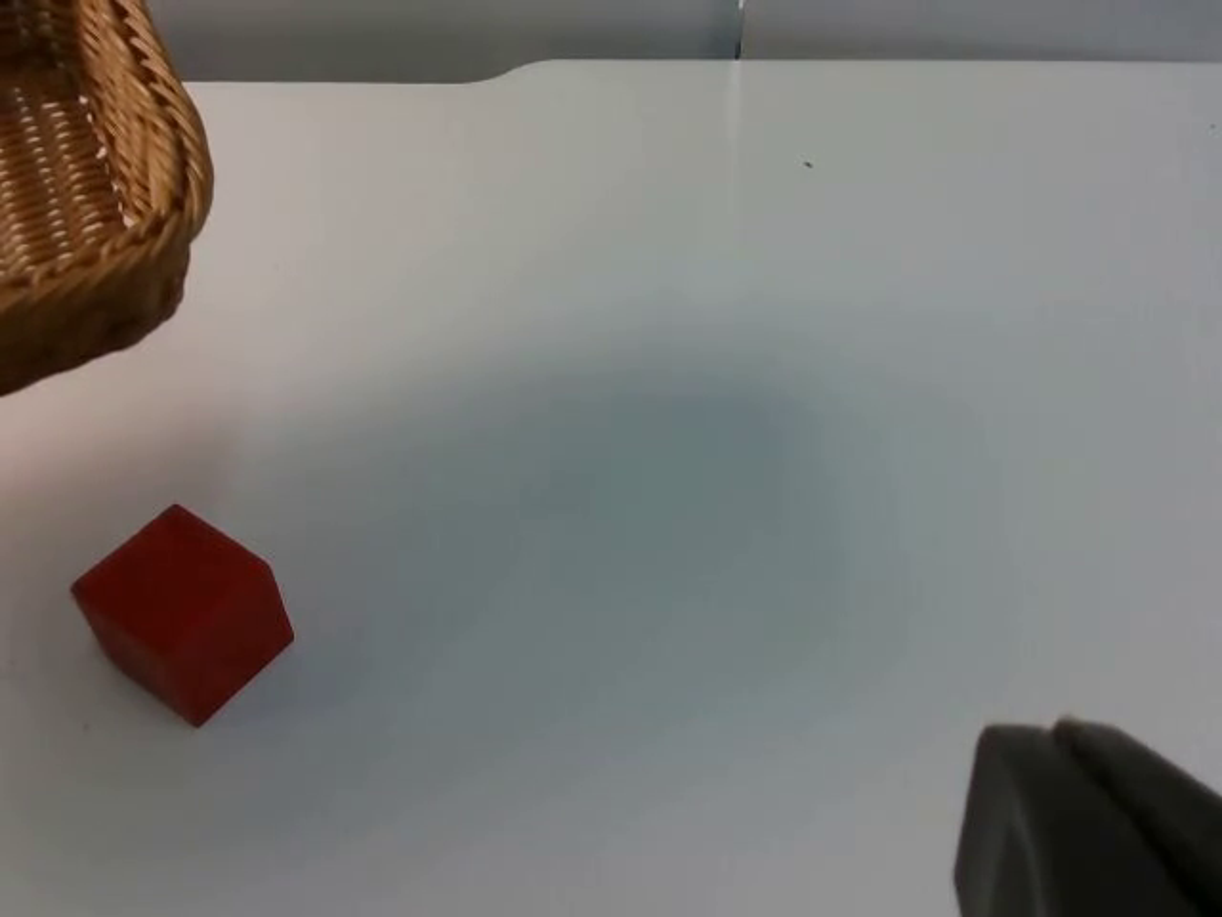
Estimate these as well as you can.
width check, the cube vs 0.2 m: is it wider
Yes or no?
No
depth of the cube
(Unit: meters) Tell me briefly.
Depth: 0.403 m.
